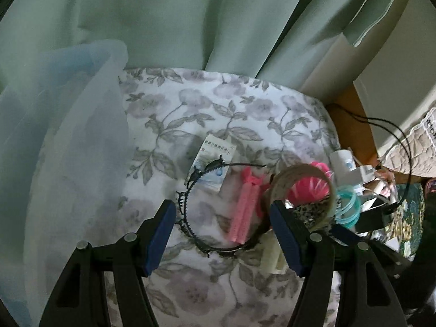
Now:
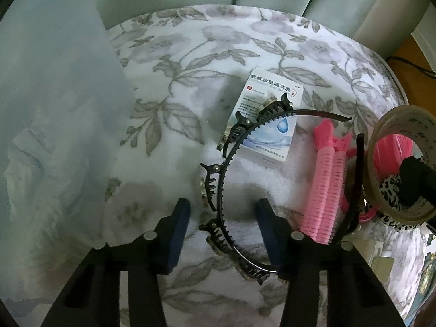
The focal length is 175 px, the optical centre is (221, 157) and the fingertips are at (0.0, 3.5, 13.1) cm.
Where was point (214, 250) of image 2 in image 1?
[182, 234]
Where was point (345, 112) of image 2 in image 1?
[269, 158]
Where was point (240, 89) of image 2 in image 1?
[199, 145]
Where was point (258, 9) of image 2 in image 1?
[221, 74]
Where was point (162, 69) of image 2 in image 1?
[151, 126]
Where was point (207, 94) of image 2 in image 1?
[179, 149]
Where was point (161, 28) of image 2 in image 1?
[149, 86]
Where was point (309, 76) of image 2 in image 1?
[247, 133]
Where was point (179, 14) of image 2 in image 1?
[163, 74]
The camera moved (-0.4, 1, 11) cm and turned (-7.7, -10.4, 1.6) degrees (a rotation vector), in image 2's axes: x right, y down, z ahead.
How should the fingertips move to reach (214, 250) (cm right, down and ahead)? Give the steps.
Match in image 1: (182, 234)
Lens distortion: large, but it mostly cancels out here
Without the rotation = (182, 234) rotated by (7.7, 10.4, -1.6) degrees = (217, 207)
Shift in y = 207 − 250 = -43 px
Pixels from centre = 207 − 157 = 50 px
Depth = (focal length × move down − pixels from centre × move ahead) ÷ shift = (175 × 1 − 50 × 11) ÷ (-43) = (175 − 550) ÷ (-43) = -375 ÷ (-43) = 8.7 cm
Right of the camera ≈ -0.4 cm
Down from the camera ≈ 5.1 cm
From the fingertips = (right, down, depth) − fingertips = (-0.4, 5.1, 8.7) − (0.0, 3.5, 13.1) = (-0.4, 1.6, -4.4) cm
Would the fingertips close on that exact spot? maybe
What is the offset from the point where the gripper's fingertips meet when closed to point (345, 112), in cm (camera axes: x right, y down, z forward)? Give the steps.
Match in image 1: (269, 158)
Lens distortion: too large to triangulate
Depth ≈ 14.8 cm
Right of the camera ≈ 13.1 cm
Down from the camera ≈ -4.8 cm
From the fingertips = (right, down, depth) − fingertips = (13.1, -4.8, 14.8) − (0.0, 3.5, 13.1) = (13.1, -8.3, 1.7) cm
Would the fingertips close on that exact spot? no
